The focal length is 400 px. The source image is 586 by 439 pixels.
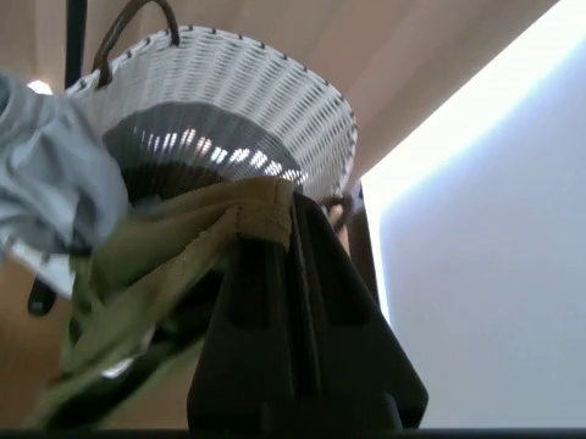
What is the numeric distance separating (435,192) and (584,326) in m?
0.372

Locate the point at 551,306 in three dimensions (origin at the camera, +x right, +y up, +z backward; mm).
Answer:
(398, -136, -654)

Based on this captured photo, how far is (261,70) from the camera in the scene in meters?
0.655

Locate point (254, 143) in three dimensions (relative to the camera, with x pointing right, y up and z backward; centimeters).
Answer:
(-7.0, 14.0, -72.9)

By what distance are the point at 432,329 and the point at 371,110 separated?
0.506m

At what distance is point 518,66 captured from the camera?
0.770m

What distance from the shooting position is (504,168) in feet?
2.511

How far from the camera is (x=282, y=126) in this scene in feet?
2.282

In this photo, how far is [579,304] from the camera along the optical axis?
0.623m

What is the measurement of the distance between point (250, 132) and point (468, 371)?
1.923 feet

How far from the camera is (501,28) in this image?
30.16 inches

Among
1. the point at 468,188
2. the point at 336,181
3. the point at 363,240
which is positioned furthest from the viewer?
the point at 363,240

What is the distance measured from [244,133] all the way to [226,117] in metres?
0.044

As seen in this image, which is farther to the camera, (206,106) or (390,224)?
(390,224)

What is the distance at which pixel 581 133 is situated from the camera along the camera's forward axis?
66.8cm

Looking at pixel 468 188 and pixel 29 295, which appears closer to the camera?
pixel 29 295

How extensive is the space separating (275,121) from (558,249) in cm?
49.7

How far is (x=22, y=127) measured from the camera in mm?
319

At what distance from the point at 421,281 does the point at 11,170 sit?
78.0 cm

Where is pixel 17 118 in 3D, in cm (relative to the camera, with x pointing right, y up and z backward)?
(-23.3, 8.6, -31.4)

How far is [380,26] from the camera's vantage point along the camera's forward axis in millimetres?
801

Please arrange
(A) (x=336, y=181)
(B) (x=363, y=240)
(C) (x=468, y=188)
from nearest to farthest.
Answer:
1. (A) (x=336, y=181)
2. (C) (x=468, y=188)
3. (B) (x=363, y=240)

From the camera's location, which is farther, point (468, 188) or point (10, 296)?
point (468, 188)
